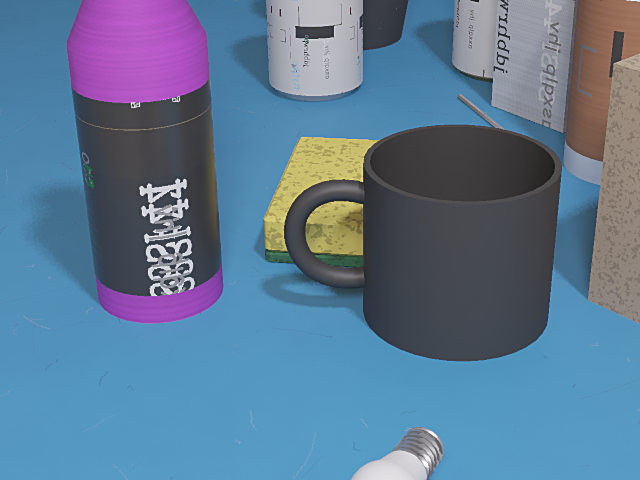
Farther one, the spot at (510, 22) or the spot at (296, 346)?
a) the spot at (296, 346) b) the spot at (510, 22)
b) the spot at (510, 22)

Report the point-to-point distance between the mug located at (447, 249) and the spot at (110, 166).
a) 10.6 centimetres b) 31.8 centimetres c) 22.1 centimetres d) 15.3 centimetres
d) 15.3 centimetres

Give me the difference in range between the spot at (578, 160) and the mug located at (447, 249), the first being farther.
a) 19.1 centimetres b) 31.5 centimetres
a) 19.1 centimetres

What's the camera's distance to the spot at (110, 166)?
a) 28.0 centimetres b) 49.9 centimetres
b) 49.9 centimetres

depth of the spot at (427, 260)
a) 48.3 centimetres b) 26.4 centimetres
a) 48.3 centimetres

